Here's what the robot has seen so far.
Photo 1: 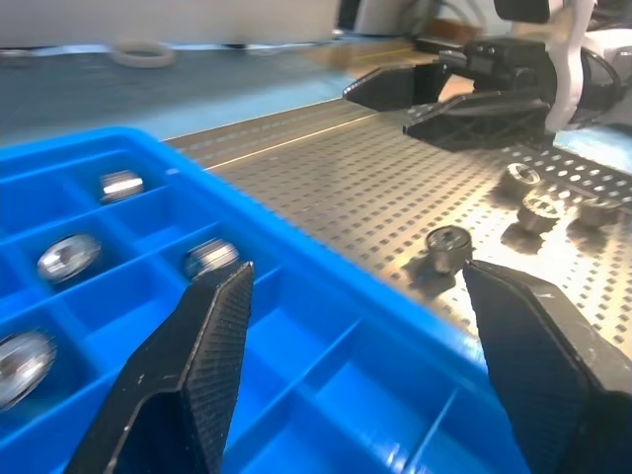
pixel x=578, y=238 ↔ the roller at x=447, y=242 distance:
17 cm.
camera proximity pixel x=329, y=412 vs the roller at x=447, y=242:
Pixel x=329, y=412.
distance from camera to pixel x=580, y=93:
21 cm.
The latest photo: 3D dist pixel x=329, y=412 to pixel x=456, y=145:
15 cm.
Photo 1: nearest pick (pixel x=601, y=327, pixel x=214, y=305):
Pixel x=214, y=305.
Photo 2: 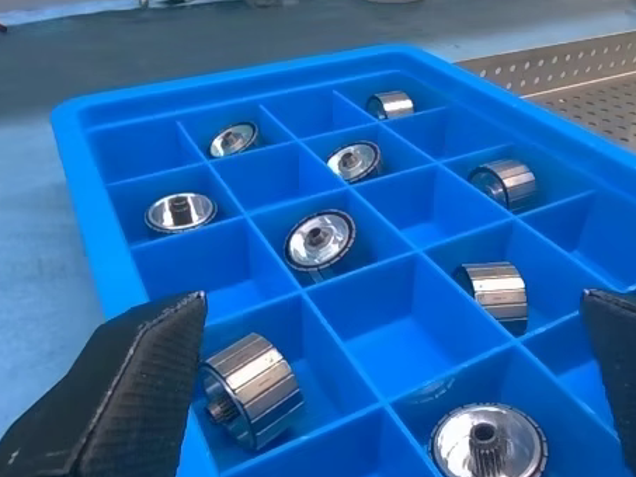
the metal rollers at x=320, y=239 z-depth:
25 cm.
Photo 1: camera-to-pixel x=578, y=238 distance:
37 cm.
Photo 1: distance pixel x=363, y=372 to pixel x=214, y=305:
16 cm.
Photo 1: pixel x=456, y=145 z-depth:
20 cm.
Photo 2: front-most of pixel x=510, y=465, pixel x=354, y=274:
Pixel x=510, y=465.
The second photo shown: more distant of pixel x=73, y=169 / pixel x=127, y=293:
Pixel x=73, y=169.
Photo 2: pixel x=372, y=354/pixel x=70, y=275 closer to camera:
Pixel x=372, y=354.
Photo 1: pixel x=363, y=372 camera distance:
21 cm.
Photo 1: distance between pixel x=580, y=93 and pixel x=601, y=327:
17 cm.
